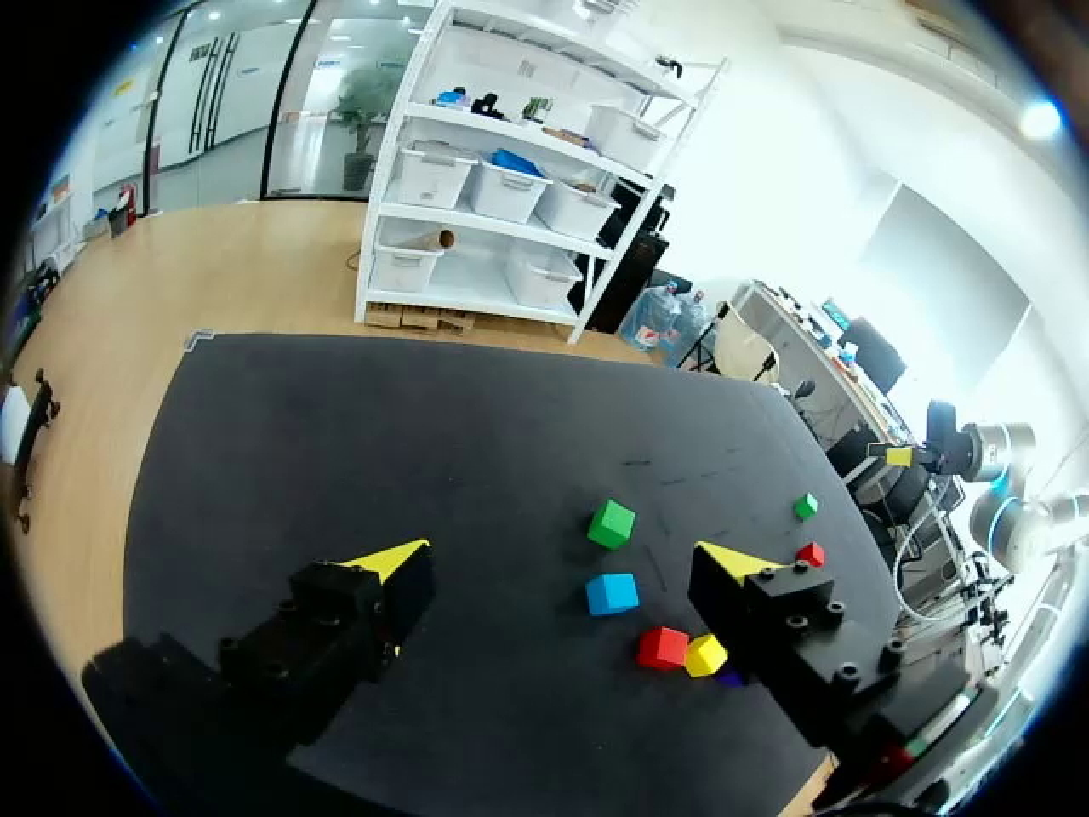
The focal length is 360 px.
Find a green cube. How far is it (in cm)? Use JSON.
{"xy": [613, 525], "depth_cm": 30.4}
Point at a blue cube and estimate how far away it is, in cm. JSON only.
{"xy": [613, 593], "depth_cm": 25.7}
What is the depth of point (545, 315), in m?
1.747
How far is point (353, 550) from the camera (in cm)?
22.1
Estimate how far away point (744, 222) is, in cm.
215.7
